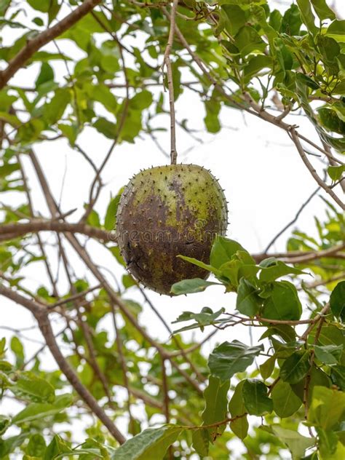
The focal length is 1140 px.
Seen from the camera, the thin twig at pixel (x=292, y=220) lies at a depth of 1.88 metres.
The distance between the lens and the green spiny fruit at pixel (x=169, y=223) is 1.40 metres.
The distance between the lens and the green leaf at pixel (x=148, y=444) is 1.24 metres.
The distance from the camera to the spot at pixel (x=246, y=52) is 1.52 metres.
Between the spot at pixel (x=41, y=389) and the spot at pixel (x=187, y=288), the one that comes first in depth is the spot at pixel (x=187, y=288).
